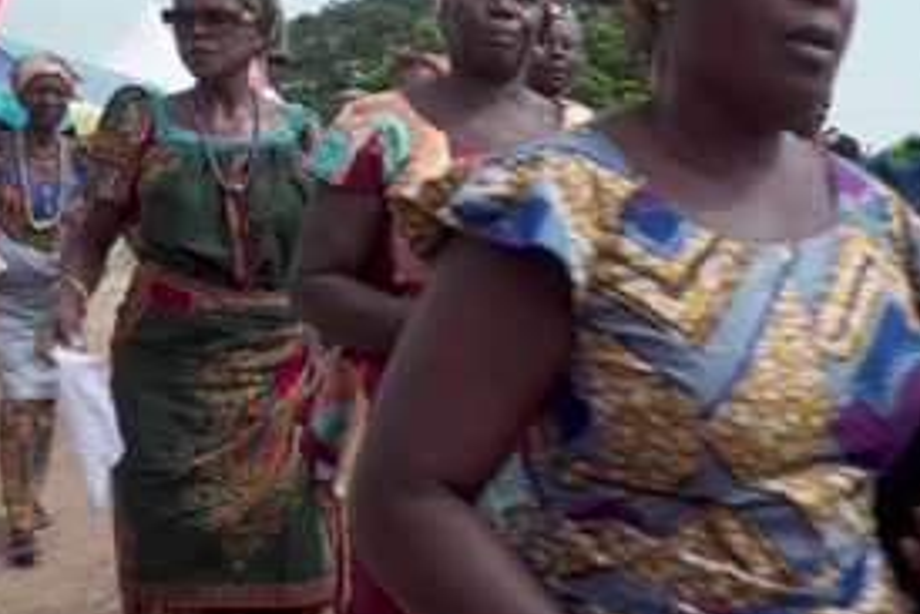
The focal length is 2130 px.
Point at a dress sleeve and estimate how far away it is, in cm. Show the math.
Location: (515, 206)
Edge pixels: (394, 209), (616, 202)
Size in pixels = √((616 - 394)² + (209 - 202)²) = 222 px
Physical size ≈ 22.0 cm
Distance = focal length · physical size / size in pixels = 2130 · 22.0 / 222 = 211.1 cm
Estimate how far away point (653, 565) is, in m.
2.136
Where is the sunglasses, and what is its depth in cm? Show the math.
Location: (206, 18)
Edge pixels: (162, 18), (253, 18)
Size in pixels = 253 - 162 = 91 px
Physical size ≈ 15.7 cm
Distance = focal length · physical size / size in pixels = 2130 · 15.7 / 91 = 367.5 cm
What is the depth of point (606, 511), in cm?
214.9
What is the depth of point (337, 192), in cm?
307.6
